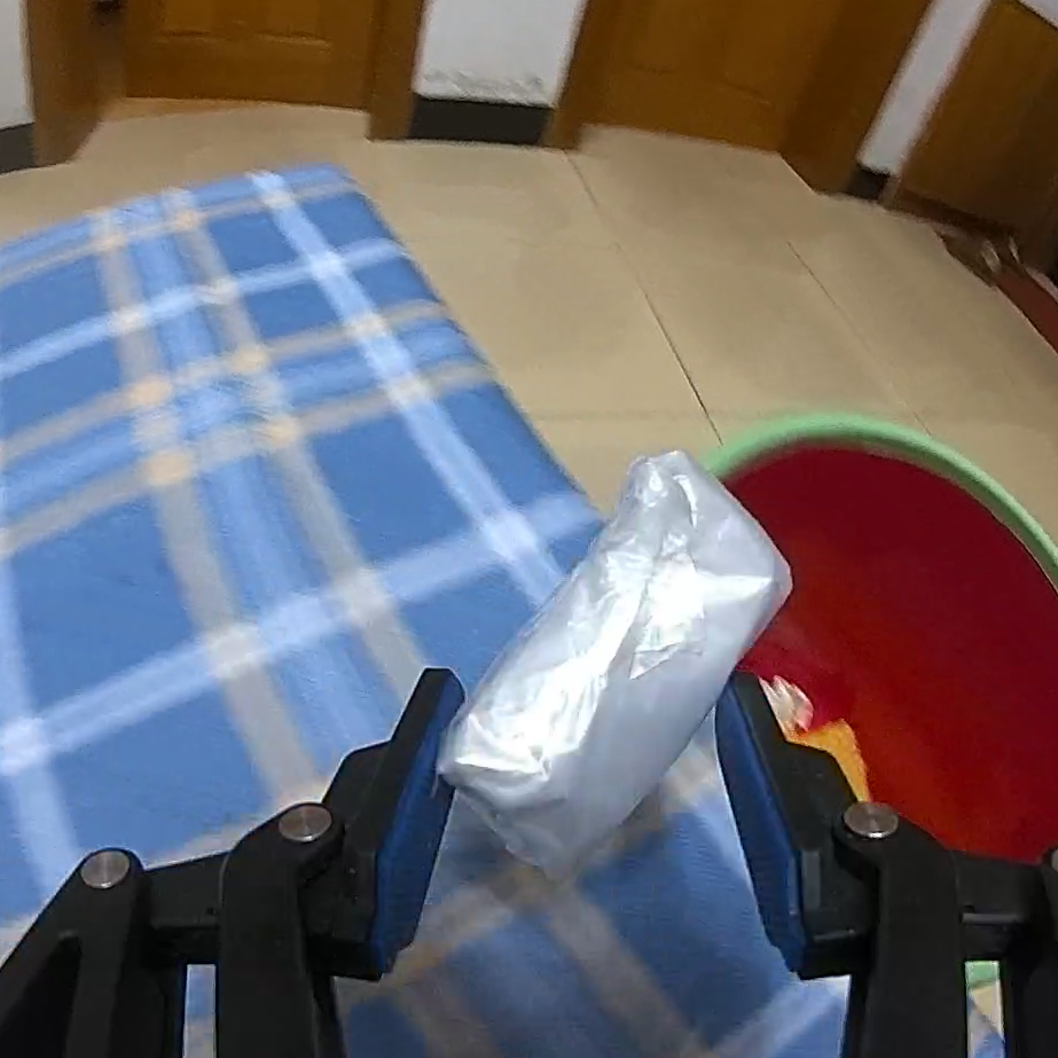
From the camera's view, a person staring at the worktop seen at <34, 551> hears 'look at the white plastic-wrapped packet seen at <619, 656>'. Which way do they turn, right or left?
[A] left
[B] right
B
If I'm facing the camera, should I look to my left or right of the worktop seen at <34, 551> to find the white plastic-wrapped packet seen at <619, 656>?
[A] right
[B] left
B
